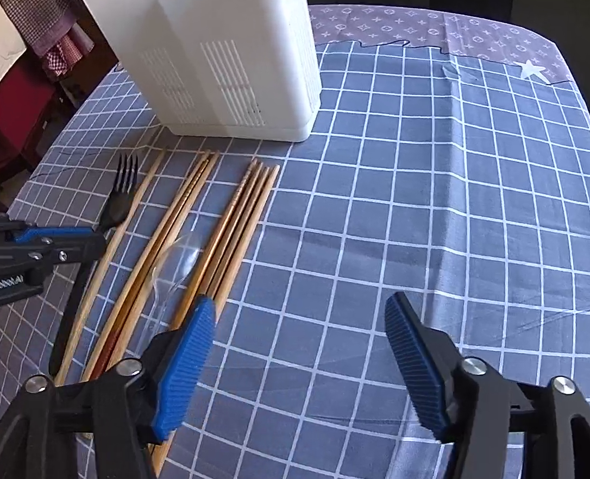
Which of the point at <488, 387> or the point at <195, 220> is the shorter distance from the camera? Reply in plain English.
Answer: From the camera's viewpoint, the closer of the point at <488, 387> and the point at <195, 220> is the point at <488, 387>.
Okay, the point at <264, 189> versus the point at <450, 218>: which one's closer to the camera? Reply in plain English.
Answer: For the point at <264, 189> versus the point at <450, 218>, closer to the camera is the point at <450, 218>.
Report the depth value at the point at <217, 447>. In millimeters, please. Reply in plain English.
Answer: Relative to the camera, the point at <217, 447> sits at a depth of 162 mm.
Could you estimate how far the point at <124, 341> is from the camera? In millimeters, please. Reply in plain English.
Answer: The distance from the camera to the point at <124, 341> is 199 mm.
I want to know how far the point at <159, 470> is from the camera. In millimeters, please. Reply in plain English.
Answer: Relative to the camera, the point at <159, 470> sits at a depth of 157 mm.
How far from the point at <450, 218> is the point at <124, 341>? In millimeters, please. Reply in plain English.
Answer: The Euclidean distance from the point at <124, 341> to the point at <450, 218> measures 229 mm.
